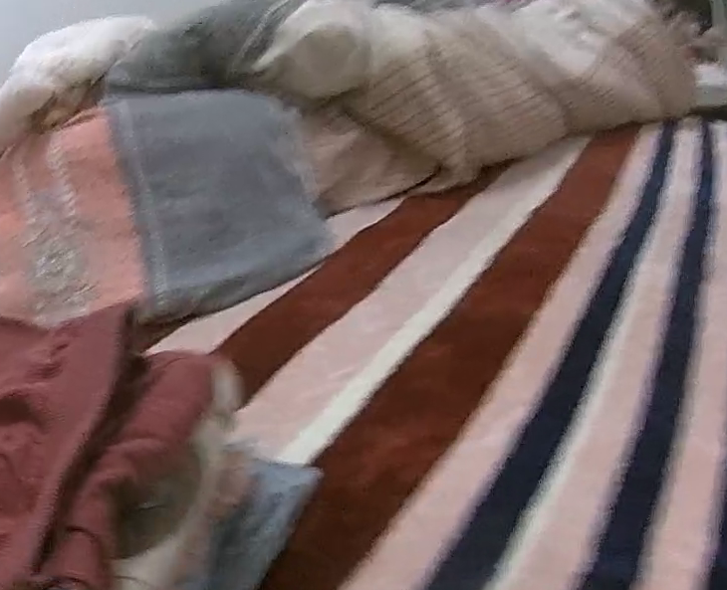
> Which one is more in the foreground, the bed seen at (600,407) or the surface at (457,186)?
The bed seen at (600,407)
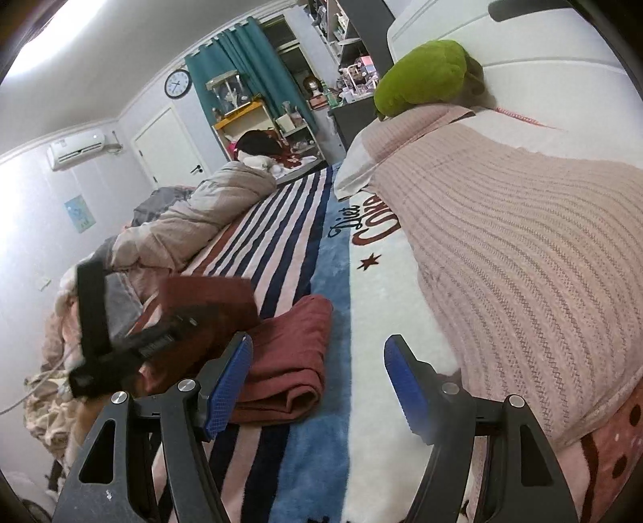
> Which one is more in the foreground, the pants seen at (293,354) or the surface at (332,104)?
The pants seen at (293,354)
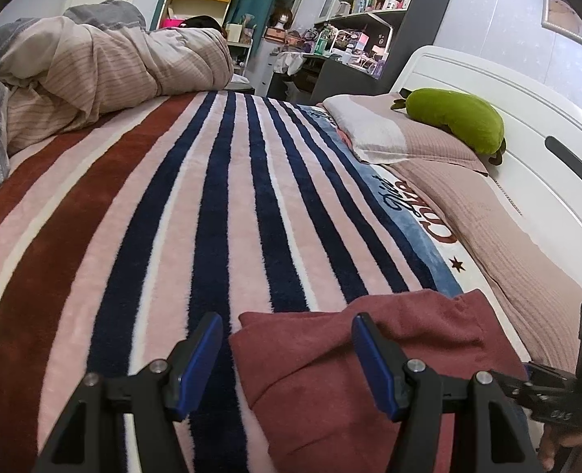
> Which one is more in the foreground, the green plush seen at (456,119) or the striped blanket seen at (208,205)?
The striped blanket
